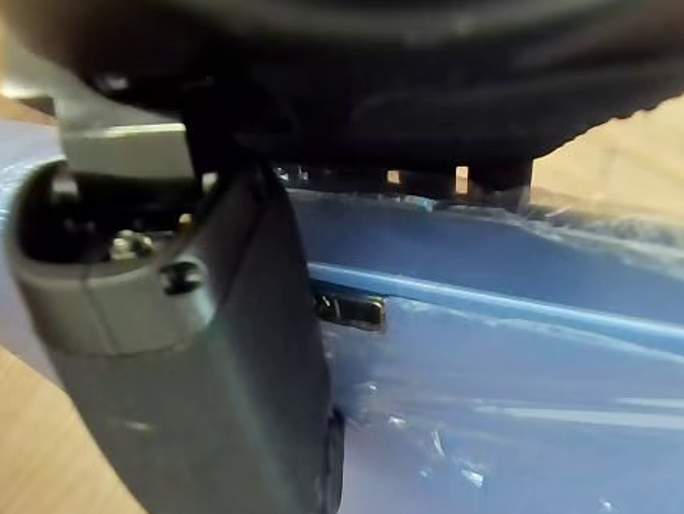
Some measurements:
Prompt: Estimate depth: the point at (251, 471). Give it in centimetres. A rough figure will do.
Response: 6

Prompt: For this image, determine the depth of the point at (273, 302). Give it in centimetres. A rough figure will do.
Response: 6

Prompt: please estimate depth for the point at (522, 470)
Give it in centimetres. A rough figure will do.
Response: 9

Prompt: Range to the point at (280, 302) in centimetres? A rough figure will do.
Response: 6

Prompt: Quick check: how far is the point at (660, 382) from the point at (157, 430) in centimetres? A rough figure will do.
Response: 7

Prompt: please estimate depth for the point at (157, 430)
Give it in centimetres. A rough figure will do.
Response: 6

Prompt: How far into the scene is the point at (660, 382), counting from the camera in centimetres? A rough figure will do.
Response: 6

